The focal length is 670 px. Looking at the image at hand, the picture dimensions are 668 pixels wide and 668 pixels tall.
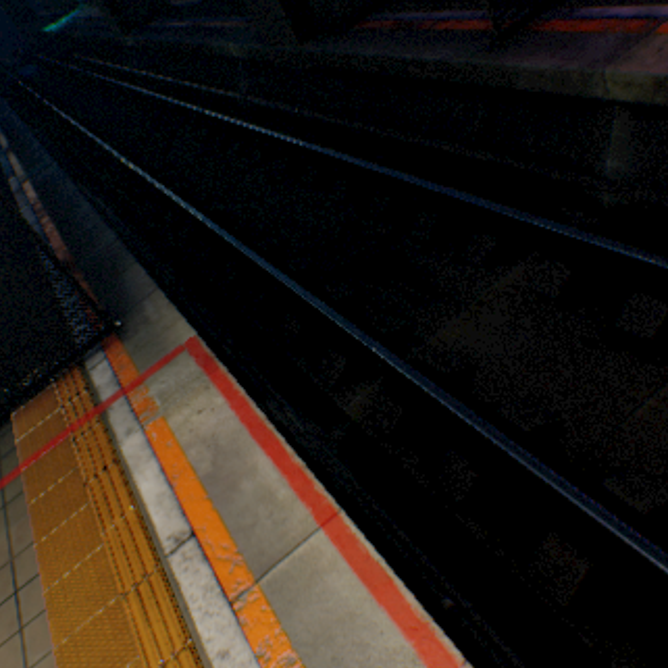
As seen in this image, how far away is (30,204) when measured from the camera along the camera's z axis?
38.7 feet

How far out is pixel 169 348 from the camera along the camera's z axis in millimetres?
6106

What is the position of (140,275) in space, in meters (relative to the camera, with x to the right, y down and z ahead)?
(-2.25, -0.68, 7.54)

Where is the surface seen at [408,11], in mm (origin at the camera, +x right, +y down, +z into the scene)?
(1126, -5016, 10196)

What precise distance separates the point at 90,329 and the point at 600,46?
6.01 meters

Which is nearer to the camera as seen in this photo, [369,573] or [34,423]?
[369,573]

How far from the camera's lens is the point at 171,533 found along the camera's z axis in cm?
439

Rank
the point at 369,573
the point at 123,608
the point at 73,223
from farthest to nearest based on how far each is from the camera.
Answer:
the point at 73,223, the point at 123,608, the point at 369,573

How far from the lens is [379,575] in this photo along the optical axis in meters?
3.56

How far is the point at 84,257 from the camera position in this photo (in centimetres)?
875

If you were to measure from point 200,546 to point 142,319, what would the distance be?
10.4 ft

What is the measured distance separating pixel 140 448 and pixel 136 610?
4.67 ft

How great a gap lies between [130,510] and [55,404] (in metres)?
2.03

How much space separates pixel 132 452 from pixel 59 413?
133cm

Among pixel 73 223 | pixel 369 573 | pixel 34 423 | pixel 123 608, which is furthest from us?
pixel 73 223

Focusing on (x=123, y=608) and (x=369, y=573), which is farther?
(x=123, y=608)

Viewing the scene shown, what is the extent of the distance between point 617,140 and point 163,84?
55.2 ft

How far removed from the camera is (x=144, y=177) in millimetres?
12929

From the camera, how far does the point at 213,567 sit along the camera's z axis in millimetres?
4063

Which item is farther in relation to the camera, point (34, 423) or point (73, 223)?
point (73, 223)

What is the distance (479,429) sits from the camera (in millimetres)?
5064

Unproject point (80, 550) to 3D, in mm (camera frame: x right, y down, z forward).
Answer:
(-1795, 1507, 4642)

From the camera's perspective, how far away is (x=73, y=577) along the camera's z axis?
4477 millimetres
